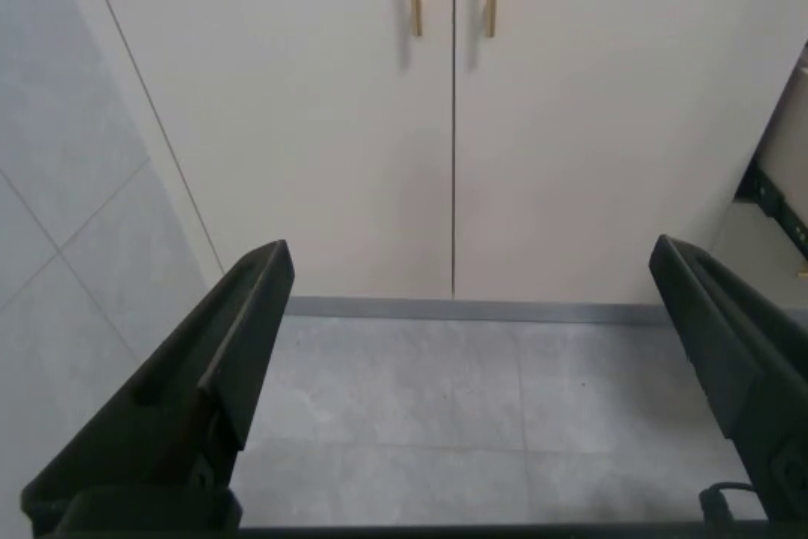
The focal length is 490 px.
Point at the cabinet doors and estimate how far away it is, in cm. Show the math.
Position in the image: (561, 150)
Edges: (455, 151), (753, 151)
Size in the image = 753 - 455 = 298 px
Actual size: about 42.0 cm
Distance from the camera = focal length * actual size / size in the image = 490 * 42.0 / 298 = 69.1 cm
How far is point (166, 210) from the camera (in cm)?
75.6
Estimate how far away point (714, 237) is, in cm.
79.6
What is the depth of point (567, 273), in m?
0.864
